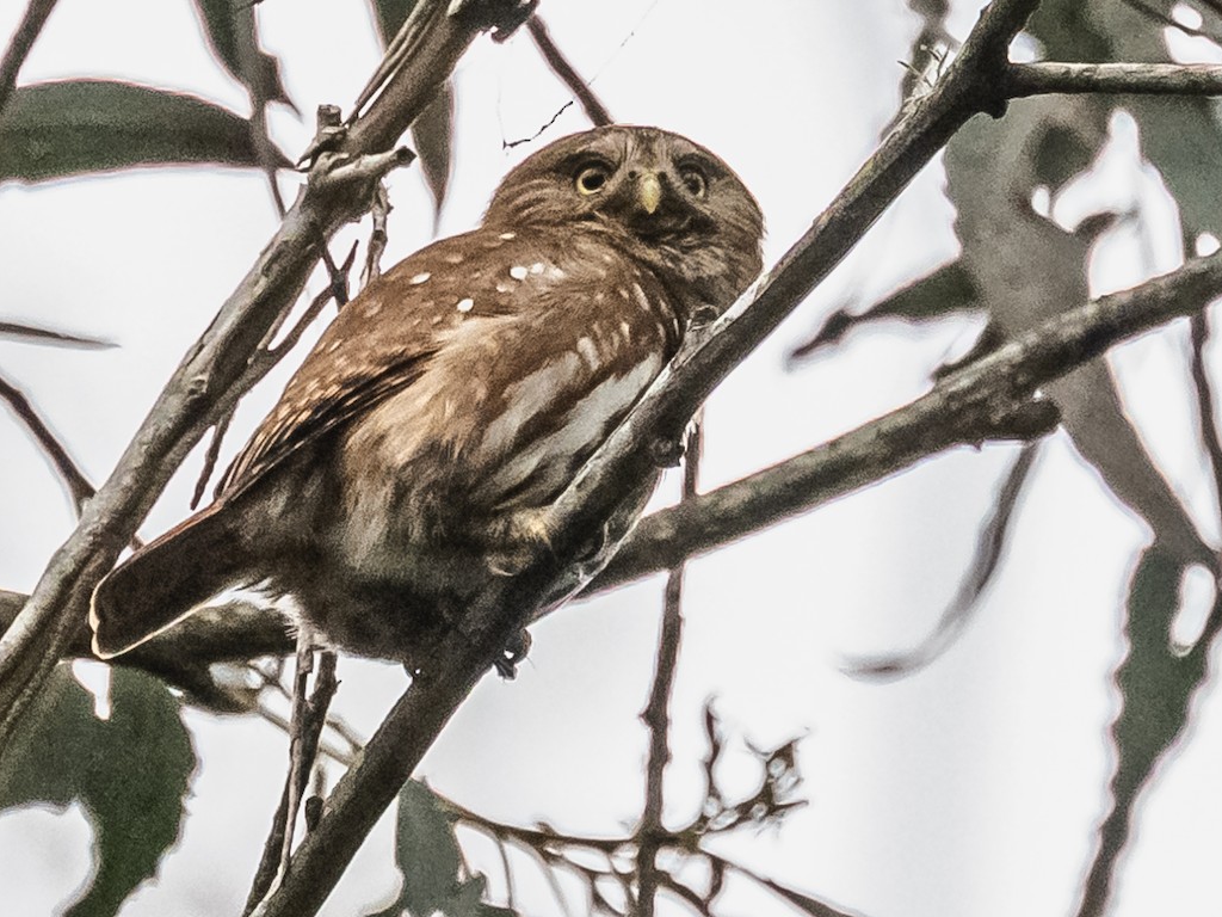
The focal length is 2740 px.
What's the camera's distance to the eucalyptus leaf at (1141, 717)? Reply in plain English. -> The depth is 0.556 m.
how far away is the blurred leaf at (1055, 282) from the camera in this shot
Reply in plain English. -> 0.570 m, roughly.
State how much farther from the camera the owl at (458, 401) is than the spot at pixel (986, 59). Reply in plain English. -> The owl at (458, 401) is farther by 0.122 m.
